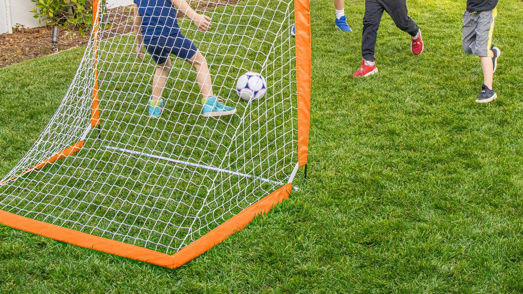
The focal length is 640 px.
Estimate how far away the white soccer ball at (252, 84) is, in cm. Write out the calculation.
Endpoints: (235, 87), (266, 87)
Physical size ≈ 22.5 cm
Apparent size = 266 - 235 = 31 px
Distance = focal length * physical size / apparent size = 640 * 22.5 / 31 = 464.5 cm
